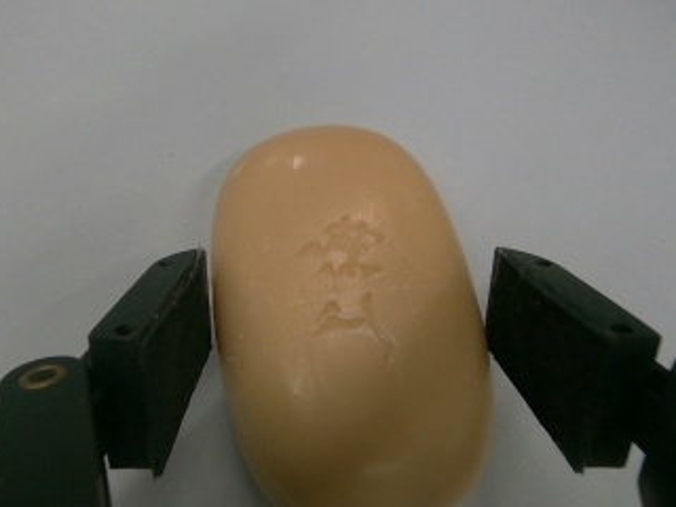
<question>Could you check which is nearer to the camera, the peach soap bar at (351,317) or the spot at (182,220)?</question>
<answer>peach soap bar at (351,317)</answer>
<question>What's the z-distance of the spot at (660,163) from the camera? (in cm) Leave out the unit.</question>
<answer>14.6</answer>
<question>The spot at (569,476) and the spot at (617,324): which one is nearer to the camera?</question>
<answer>spot at (617,324)</answer>
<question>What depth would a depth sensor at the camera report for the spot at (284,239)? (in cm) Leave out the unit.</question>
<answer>8.7</answer>
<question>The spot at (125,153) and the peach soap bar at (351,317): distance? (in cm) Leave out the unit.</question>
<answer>9.0</answer>
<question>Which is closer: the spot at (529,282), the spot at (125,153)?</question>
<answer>spot at (529,282)</answer>
